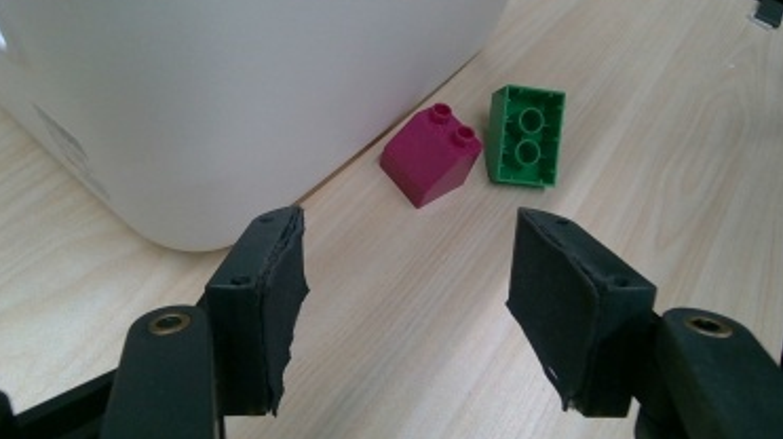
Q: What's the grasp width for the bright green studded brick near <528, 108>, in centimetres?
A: 3.5 centimetres
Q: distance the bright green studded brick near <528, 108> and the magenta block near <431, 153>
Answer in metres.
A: 0.060 metres
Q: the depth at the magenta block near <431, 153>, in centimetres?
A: 20.9 centimetres
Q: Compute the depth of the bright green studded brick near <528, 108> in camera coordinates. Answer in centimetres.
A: 22.9 centimetres
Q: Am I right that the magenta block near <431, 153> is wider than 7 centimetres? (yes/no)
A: no
